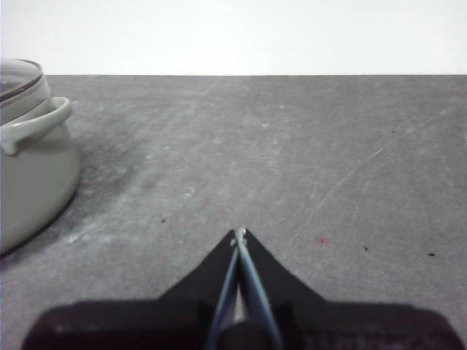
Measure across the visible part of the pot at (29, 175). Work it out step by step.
Real size ~ 16.7 cm
Edge pixels: (40, 65), (40, 230)
Size in pixels = 230 - 65 = 165 px
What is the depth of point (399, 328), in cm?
5.2
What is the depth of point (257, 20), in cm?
70.4
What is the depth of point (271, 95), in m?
0.633
